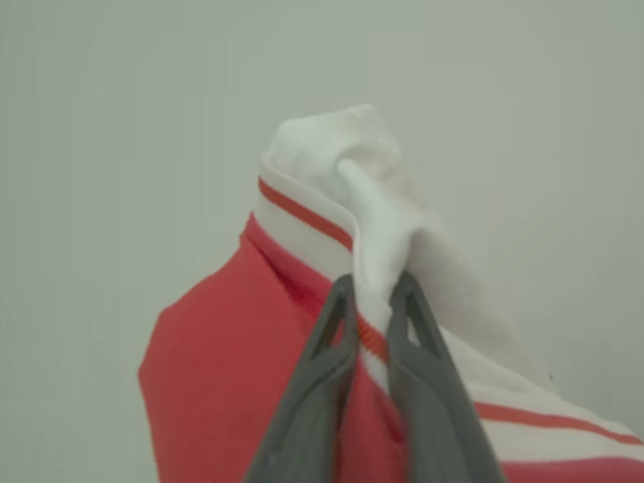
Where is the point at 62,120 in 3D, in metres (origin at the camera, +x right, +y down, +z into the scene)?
(-0.238, -0.111, 0.457)

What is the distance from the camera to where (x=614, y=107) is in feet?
1.358

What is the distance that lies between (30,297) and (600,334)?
1.759 ft

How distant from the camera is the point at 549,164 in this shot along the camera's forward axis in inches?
16.45

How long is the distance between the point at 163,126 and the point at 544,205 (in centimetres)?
35.8

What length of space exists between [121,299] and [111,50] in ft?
0.742

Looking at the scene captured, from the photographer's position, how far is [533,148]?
0.420 metres

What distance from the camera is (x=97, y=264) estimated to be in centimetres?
45.0

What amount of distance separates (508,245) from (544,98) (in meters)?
0.140

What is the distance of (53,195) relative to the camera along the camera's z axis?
45.7cm

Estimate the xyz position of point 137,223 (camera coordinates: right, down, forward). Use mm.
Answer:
(-169, -15, 448)

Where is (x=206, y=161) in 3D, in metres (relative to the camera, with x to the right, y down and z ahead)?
(-0.104, -0.072, 0.445)

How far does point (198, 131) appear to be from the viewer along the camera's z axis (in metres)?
0.446

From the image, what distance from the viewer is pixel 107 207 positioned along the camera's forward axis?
451 millimetres

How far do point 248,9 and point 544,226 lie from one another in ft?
1.102

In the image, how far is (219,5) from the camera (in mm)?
443

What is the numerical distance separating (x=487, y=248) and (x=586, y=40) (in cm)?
21.4

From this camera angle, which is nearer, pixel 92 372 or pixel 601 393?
pixel 601 393

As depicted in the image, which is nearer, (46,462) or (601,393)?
(601,393)

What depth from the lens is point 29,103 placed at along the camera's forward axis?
45.3 cm

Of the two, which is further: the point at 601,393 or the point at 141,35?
the point at 141,35
